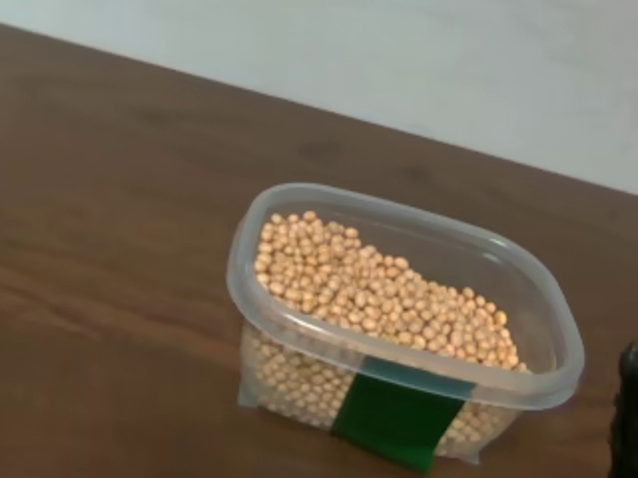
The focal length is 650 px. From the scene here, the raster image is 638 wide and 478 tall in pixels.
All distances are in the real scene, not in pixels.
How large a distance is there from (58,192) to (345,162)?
0.229 meters

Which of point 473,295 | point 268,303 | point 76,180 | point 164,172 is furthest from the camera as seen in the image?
point 164,172

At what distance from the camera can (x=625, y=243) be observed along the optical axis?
21.00 inches

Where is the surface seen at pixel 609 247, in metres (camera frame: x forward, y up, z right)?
(0.520, -0.006, 0.226)

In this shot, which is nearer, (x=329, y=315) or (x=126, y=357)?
(x=329, y=315)

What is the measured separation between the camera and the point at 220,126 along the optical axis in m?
0.531

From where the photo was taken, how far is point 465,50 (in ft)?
1.889

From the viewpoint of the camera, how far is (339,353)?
25.9 centimetres

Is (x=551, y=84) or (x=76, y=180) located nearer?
(x=76, y=180)

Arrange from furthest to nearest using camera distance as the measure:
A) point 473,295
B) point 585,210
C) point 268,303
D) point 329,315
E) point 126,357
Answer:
1. point 585,210
2. point 473,295
3. point 126,357
4. point 329,315
5. point 268,303

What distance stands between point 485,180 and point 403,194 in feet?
0.317

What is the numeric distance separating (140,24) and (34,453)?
16.78 inches

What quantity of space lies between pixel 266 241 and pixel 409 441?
11.0 centimetres

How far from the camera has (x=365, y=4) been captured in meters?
0.557

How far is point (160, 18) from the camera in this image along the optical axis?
57.2 centimetres

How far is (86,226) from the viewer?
383 mm

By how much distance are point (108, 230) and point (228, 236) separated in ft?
0.241

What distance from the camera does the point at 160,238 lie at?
39.0 centimetres

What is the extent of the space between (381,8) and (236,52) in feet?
0.452

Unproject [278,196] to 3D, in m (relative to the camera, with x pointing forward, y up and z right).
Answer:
(0.325, 0.022, -0.021)

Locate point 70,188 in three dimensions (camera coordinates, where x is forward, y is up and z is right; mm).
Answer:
(409, 33, -161)

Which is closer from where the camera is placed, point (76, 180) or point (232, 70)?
point (76, 180)

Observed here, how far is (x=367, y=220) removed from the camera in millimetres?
347
